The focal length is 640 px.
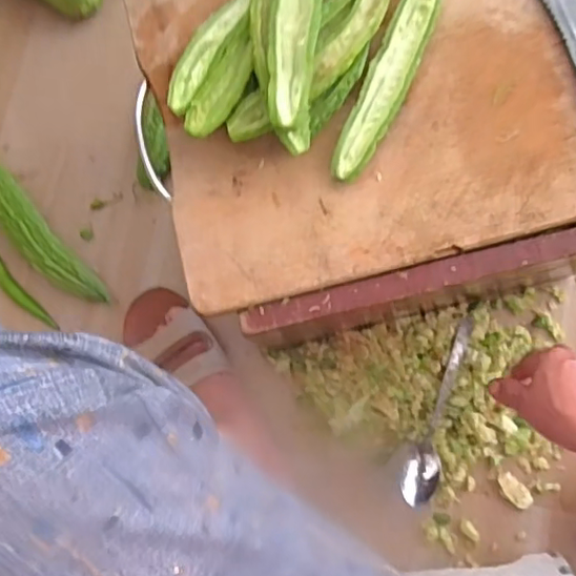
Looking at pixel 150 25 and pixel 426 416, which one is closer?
pixel 150 25

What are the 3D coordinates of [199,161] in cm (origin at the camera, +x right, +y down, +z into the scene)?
(-6.9, -9.8, 49.3)

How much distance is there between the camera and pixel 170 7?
0.515 metres

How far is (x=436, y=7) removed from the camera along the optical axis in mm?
485

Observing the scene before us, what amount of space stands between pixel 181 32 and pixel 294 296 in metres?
0.237

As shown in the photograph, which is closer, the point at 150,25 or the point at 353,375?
the point at 150,25

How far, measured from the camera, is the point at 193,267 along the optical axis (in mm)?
483

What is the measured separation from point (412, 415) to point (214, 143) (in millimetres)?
356

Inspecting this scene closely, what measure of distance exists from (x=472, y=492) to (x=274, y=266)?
357 mm

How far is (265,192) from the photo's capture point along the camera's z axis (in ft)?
1.609

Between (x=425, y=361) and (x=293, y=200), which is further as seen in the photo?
(x=425, y=361)

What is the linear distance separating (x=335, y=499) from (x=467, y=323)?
0.755 feet

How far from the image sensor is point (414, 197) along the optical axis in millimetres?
479

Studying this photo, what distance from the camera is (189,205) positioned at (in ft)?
1.608

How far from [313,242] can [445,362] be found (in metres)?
0.264

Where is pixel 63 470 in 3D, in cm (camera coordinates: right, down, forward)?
(-9.6, 7.8, 28.3)

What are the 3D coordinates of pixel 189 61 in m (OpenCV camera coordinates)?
(-0.073, -0.168, 0.470)

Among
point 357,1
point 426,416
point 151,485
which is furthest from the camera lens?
point 426,416

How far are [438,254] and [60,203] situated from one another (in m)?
0.474

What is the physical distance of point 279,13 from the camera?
450 mm

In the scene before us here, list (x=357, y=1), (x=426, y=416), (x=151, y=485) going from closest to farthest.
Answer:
1. (x=151, y=485)
2. (x=357, y=1)
3. (x=426, y=416)

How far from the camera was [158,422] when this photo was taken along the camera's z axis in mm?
324

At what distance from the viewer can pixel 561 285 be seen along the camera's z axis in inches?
27.16
